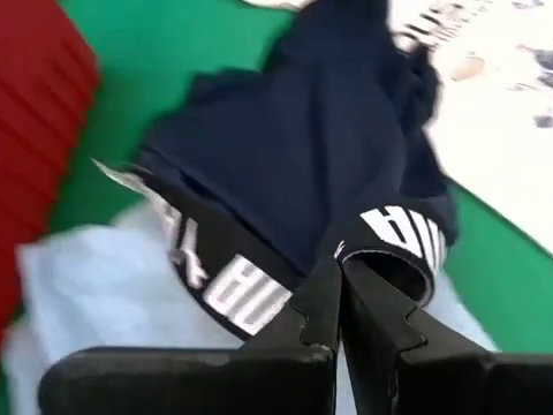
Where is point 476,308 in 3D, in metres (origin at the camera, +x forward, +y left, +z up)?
(0.221, -0.123, -0.062)

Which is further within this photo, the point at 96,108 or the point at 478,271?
the point at 96,108

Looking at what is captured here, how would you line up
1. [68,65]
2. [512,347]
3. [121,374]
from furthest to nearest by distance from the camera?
[68,65], [512,347], [121,374]

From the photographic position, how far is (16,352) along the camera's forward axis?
23.8 cm

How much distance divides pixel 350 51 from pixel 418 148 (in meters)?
0.110

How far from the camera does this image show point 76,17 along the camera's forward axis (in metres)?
0.537

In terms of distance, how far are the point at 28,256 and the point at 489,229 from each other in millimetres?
294

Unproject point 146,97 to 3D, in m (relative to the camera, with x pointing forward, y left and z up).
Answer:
(0.407, 0.139, 0.118)

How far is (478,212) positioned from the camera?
0.250 m

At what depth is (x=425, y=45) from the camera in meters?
0.335

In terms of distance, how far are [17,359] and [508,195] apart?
1.102 feet

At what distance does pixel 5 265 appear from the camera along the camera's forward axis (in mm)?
305

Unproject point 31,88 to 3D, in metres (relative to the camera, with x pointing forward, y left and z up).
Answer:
(0.340, 0.218, 0.106)

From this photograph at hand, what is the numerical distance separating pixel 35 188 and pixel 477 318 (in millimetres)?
366

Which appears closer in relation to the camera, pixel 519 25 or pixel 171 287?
pixel 171 287

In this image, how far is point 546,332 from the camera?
0.671ft

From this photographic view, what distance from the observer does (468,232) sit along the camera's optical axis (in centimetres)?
24.5

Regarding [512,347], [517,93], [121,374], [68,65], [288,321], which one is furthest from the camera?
[68,65]

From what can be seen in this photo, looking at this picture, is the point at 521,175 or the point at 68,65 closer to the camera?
the point at 521,175

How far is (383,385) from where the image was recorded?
2.51 inches

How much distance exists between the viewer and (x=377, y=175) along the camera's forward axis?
0.238 metres

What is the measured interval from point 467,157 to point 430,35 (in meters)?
0.141

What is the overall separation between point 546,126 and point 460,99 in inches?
2.58
